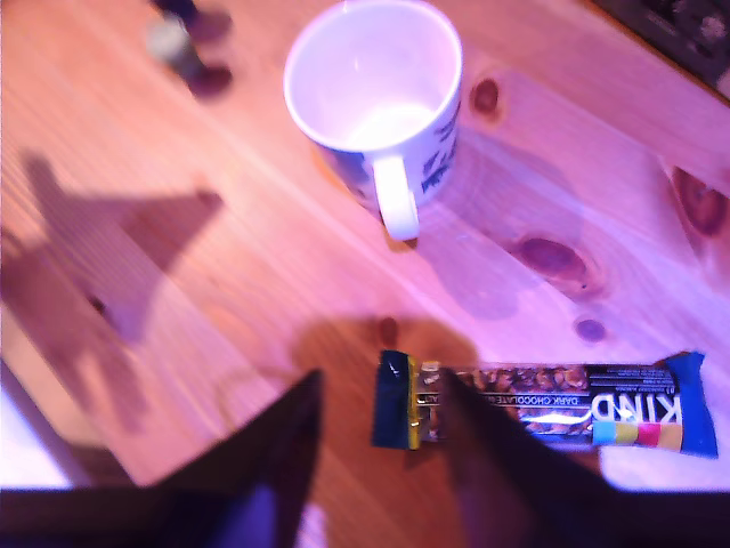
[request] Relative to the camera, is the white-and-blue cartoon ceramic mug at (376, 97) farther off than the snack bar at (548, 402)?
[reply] Yes
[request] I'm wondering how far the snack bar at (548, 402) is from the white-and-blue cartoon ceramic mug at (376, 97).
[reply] 19.4 centimetres
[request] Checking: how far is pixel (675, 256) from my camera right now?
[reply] 27.2 centimetres
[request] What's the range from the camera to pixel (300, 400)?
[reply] 11.0 centimetres
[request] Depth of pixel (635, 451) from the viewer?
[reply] 24.9 centimetres
